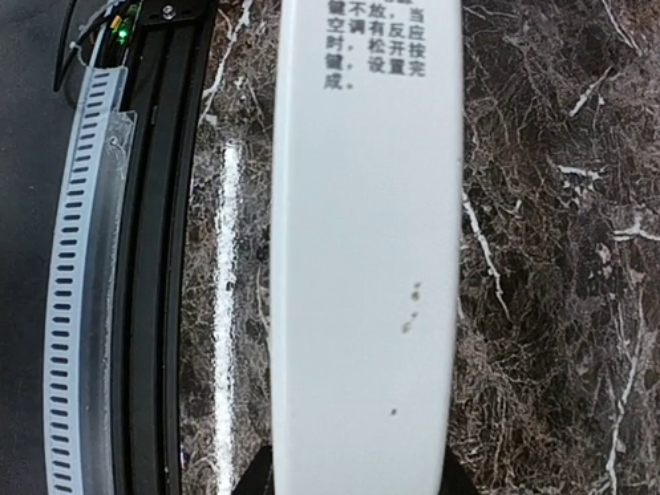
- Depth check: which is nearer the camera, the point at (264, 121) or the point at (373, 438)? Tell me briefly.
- Should be the point at (373, 438).
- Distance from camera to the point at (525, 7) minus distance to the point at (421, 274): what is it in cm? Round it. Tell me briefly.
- Around 31 centimeters, I think.
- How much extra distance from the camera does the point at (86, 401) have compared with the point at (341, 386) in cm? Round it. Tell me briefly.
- 25 centimeters, approximately.
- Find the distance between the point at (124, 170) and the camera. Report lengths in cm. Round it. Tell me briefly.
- Somewhere near 35 centimeters.
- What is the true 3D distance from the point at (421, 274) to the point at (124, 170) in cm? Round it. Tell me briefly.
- Somewhere around 35 centimeters.
